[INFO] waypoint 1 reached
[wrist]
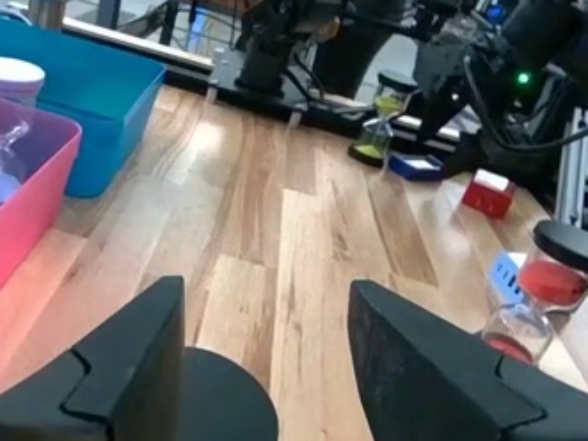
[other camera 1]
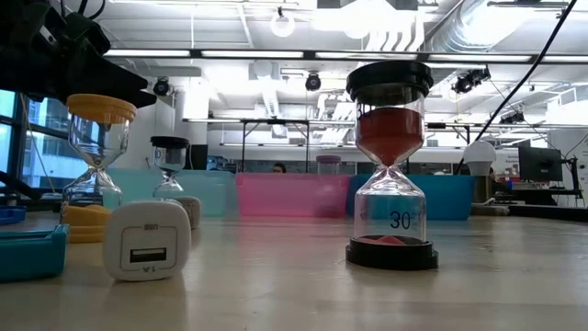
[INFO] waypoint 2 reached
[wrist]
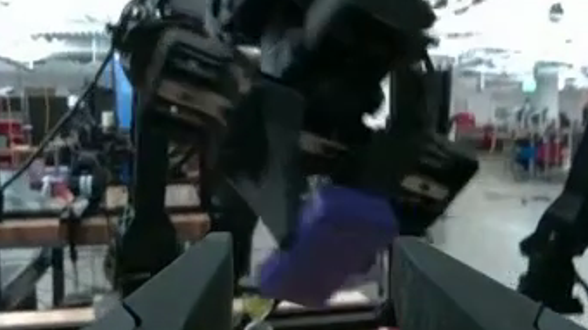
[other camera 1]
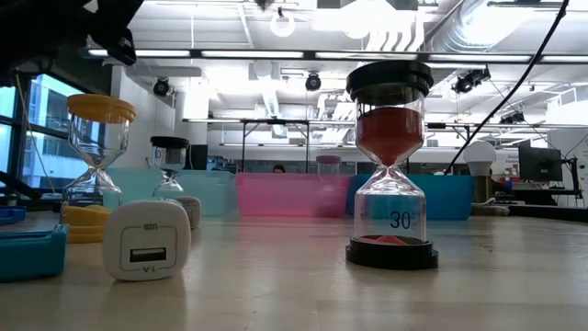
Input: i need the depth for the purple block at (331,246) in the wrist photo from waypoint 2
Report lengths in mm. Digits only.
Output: 234
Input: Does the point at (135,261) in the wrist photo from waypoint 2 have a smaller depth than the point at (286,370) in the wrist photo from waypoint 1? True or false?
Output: False.
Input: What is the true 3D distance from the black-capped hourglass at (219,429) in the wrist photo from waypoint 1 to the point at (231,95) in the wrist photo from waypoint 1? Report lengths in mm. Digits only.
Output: 627
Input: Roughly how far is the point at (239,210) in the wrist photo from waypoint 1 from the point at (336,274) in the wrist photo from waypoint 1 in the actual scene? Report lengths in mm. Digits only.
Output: 102
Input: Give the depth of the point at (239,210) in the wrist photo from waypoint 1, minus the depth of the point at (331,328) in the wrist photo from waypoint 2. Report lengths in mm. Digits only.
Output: -322
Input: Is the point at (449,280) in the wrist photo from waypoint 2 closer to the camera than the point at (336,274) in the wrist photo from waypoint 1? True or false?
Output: True.
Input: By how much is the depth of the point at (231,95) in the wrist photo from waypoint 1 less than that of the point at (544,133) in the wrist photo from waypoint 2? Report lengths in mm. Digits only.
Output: 4021
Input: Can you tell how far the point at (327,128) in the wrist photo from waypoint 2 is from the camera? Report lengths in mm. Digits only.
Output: 289
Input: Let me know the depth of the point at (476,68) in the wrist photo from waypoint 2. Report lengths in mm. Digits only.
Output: 4666
